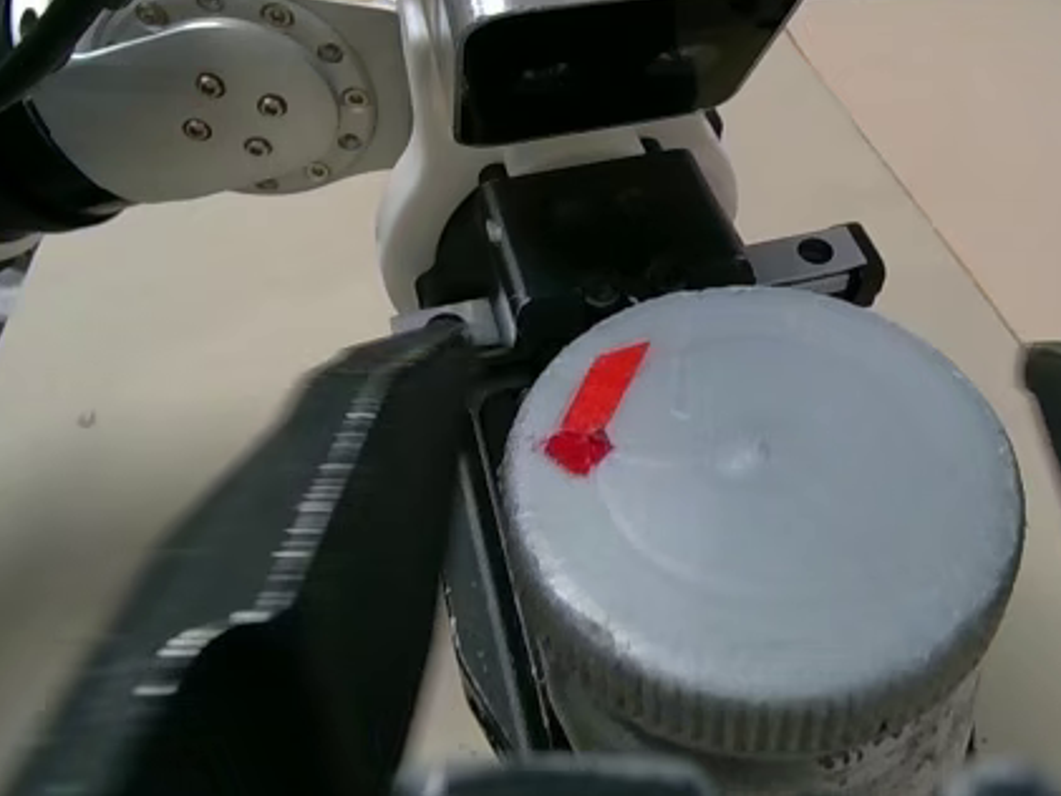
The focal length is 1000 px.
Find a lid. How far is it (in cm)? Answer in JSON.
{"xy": [754, 507], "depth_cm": 8.8}
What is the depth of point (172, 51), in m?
0.189
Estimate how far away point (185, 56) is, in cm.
19.0
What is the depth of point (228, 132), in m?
0.204
